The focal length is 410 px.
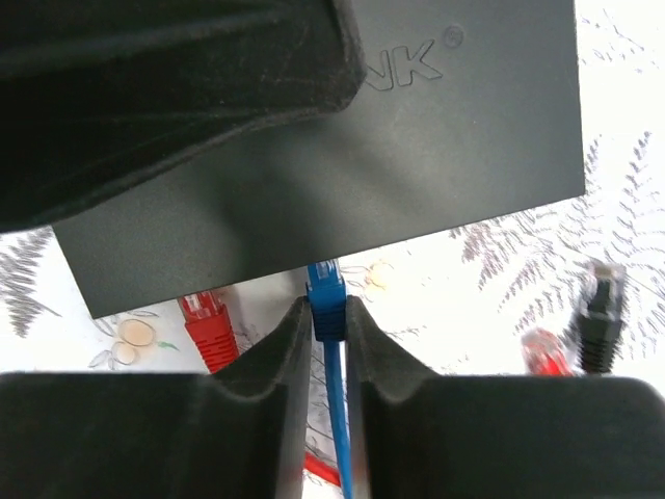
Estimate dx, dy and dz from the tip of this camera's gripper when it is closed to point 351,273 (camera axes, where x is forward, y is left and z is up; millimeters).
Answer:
(4, -8, 12)

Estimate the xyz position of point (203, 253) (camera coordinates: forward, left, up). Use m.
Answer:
(0.122, 0.039, 0.000)

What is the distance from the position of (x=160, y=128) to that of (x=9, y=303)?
4.90 inches

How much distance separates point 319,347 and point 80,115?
0.124 metres

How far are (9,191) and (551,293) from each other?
17.4 cm

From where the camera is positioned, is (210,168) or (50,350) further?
(50,350)

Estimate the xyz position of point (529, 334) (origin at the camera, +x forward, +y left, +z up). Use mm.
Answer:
(168, -82, -33)

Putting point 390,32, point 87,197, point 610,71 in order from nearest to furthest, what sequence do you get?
point 87,197 < point 390,32 < point 610,71

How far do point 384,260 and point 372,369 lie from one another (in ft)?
0.249

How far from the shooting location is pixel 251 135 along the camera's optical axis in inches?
4.45

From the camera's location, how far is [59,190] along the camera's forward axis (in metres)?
0.054

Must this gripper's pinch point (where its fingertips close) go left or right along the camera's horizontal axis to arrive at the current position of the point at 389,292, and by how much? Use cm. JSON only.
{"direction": "right", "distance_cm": 2.3}

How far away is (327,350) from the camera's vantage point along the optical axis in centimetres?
14.3

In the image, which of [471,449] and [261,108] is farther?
[261,108]

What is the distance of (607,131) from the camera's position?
0.149 meters

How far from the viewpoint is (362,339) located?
101 millimetres

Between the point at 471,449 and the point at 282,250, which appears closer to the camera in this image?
the point at 471,449

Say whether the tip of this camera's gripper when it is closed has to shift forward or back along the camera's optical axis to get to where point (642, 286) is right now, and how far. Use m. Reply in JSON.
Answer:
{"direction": "forward", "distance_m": 0.018}

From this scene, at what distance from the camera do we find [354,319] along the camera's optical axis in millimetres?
116

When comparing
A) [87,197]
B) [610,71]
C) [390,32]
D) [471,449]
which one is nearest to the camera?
[471,449]

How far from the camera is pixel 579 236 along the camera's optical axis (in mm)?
159

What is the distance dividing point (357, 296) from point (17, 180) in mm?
107

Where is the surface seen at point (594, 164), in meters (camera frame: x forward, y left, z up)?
(0.151, -0.098, 0.033)

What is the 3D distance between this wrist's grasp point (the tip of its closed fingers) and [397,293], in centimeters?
2.8

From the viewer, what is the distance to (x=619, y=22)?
0.139 m

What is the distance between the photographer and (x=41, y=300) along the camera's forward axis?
14.5 cm

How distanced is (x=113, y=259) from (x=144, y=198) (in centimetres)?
2.1
